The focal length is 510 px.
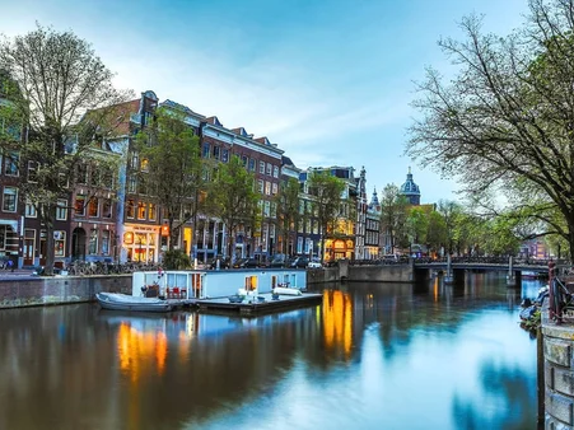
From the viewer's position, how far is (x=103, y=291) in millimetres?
39682

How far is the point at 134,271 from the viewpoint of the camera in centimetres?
4180

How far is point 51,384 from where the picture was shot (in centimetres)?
1803

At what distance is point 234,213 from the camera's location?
53099 mm

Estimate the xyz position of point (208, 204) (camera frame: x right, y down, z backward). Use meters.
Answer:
(-7.82, -1.07, -51.24)

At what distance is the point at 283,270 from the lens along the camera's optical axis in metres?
49.6

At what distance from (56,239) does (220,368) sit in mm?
33590

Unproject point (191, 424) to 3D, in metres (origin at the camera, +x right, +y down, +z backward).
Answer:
(-2.70, 5.94, -14.63)

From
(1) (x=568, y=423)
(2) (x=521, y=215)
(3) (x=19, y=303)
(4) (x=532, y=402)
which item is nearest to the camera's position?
(1) (x=568, y=423)

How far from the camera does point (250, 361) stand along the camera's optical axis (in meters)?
22.5

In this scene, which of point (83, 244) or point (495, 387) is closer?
point (495, 387)

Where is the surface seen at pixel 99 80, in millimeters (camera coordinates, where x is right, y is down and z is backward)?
(-13789, -9914, -38393)

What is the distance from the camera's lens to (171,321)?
32.9m

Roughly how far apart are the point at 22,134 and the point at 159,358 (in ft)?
98.1

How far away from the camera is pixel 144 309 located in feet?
117

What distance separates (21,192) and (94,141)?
9771 millimetres

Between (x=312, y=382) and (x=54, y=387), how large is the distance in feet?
29.8

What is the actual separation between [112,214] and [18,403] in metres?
40.5

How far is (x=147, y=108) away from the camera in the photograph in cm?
5651

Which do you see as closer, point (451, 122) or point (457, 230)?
point (451, 122)

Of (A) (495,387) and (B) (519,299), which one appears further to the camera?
(B) (519,299)

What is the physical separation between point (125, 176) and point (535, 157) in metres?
44.4

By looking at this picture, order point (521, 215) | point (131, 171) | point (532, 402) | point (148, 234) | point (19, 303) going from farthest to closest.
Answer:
point (148, 234), point (131, 171), point (19, 303), point (521, 215), point (532, 402)
